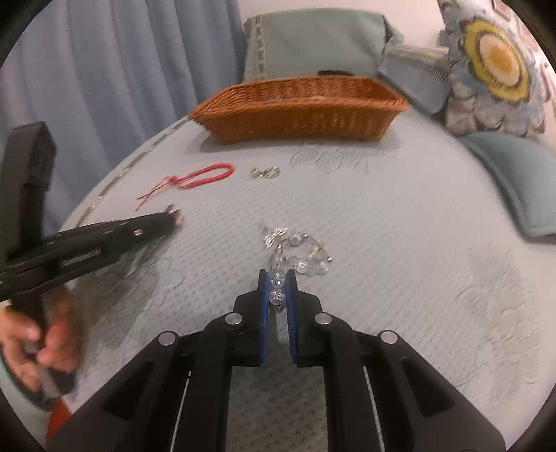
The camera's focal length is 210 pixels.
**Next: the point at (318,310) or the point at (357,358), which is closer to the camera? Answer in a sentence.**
Measured from the camera, the closer of the point at (318,310) and the point at (357,358) is the point at (357,358).

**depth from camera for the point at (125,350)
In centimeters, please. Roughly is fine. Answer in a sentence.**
Measured from the camera, the point at (125,350) is 11 cm away.

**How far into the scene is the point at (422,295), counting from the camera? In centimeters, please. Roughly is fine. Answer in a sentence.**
The estimated depth of the point at (422,295) from the camera is 11 cm.

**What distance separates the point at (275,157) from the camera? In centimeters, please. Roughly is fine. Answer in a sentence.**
The range from the camera to the point at (275,157) is 24 cm.

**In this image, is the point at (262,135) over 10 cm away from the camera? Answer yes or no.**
Yes.

